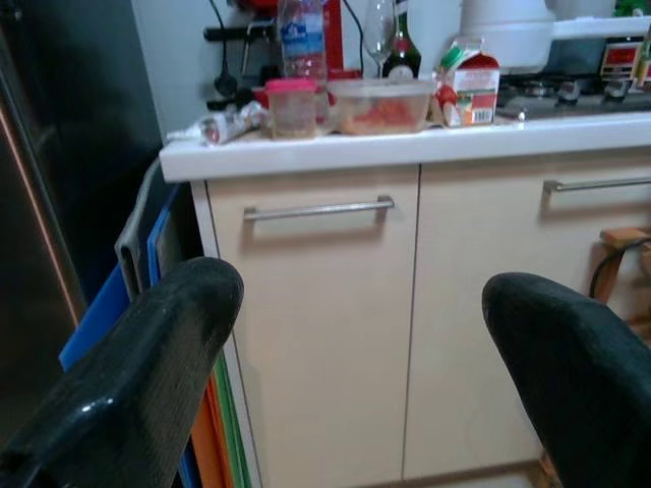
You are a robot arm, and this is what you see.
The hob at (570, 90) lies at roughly 60.5 centimetres from the camera.
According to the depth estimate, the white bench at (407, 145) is 53.0 centimetres from the camera.
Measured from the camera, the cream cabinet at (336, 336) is 66.4 centimetres away.
